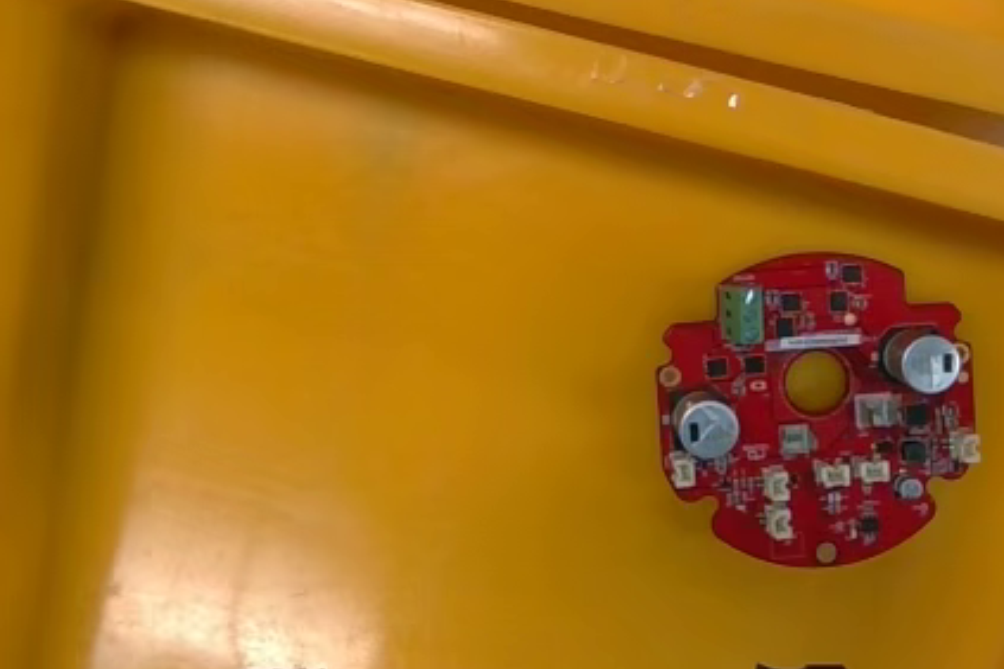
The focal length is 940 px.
How wide is the red circuit board, for grasping purposes? A rough figure will do.
Answer:
4 in
